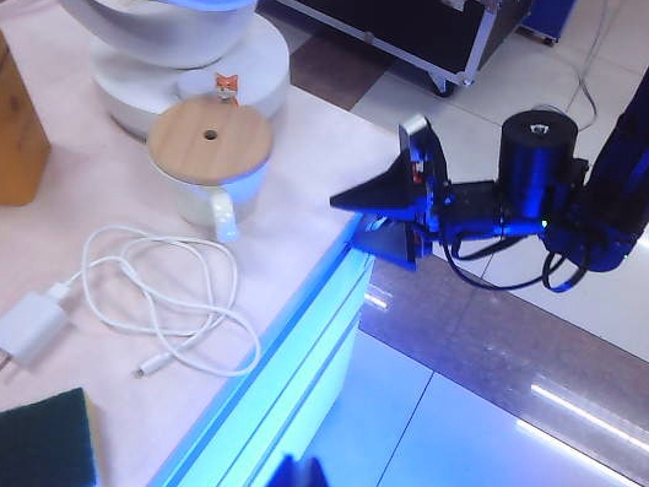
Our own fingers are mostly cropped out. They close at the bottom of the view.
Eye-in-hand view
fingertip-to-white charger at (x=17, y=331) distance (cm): 40.0
